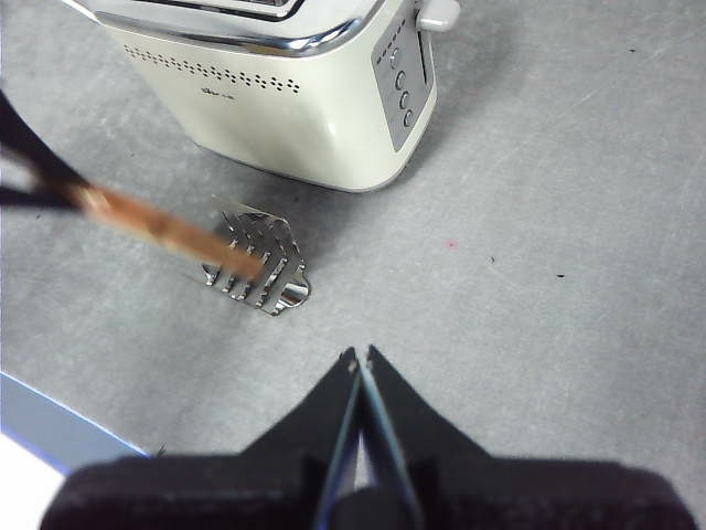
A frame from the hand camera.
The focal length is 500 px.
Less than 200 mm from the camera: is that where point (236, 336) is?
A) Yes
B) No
B
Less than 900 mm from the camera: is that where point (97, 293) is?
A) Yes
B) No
A
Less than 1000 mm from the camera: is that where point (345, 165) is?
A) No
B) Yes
B
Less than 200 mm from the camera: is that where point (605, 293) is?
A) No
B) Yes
A
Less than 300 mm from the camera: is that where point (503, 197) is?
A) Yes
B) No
B
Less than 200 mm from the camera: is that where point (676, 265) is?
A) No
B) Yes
A
